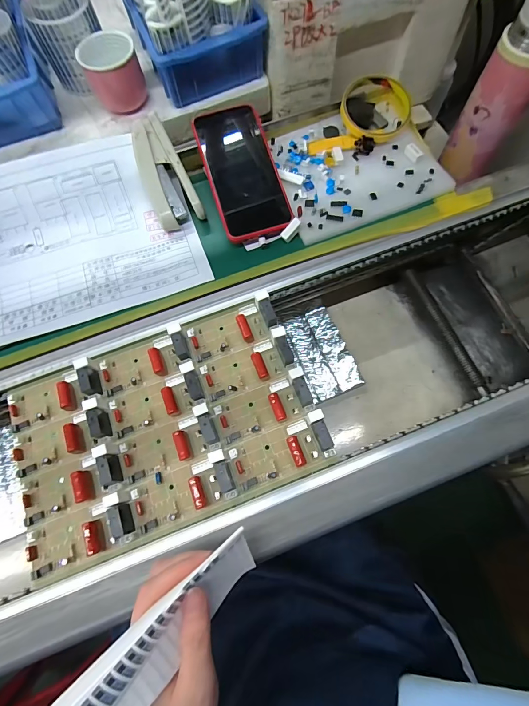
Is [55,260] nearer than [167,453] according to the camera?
No

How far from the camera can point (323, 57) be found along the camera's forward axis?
404mm

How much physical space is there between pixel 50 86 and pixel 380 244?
1.464ft

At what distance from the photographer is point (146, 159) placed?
37.0 cm

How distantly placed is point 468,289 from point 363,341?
169 mm

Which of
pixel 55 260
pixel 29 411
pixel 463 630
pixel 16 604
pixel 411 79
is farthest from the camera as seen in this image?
pixel 463 630

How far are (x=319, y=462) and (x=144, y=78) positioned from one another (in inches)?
19.03

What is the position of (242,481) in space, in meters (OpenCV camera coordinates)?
(-0.021, 0.118, 0.314)

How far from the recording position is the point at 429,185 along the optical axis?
387mm

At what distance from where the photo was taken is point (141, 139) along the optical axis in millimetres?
367

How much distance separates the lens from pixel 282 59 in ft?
1.280

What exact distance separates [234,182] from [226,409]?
0.329m

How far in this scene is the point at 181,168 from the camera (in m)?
0.372

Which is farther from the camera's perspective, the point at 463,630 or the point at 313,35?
the point at 463,630

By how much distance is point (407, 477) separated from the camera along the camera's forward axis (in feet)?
0.976

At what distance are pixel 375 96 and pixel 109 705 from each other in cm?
61.3

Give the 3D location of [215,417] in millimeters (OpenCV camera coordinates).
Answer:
(-48, 63, 332)

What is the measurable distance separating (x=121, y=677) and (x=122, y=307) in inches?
11.54

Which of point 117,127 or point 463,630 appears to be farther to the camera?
point 463,630

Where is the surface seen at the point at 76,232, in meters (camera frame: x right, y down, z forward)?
(-0.216, -0.139, 0.392)

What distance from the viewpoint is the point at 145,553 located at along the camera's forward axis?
294 mm

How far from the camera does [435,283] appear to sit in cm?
49.2

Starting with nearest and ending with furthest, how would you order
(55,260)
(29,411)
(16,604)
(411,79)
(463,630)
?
(16,604) < (29,411) < (55,260) < (411,79) < (463,630)
